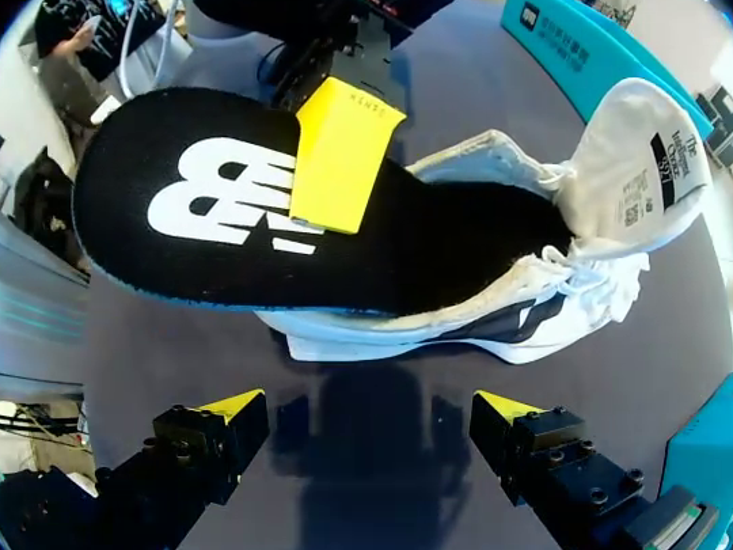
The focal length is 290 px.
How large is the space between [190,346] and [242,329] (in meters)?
0.051

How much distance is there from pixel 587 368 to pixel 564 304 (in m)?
0.100

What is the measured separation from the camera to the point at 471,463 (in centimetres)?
15.9

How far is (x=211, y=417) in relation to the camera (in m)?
0.068

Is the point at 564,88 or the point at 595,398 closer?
the point at 595,398

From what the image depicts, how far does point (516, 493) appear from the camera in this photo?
5.6cm

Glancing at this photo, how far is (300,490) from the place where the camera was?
0.513ft

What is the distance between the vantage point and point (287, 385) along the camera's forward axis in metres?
0.182

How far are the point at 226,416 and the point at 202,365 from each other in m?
0.141

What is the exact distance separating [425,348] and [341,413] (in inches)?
2.87

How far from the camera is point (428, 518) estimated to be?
14.6 cm

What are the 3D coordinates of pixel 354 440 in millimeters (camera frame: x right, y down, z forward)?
(-8, 111, 169)

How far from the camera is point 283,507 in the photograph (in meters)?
0.151

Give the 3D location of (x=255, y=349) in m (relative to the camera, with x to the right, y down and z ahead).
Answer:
(-0.080, 0.053, 0.191)

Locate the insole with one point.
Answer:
(217, 217)

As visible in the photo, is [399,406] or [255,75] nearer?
[399,406]

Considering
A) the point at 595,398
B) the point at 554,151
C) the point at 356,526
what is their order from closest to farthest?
the point at 356,526
the point at 595,398
the point at 554,151

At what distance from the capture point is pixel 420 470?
16.0cm

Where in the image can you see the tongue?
(644, 148)
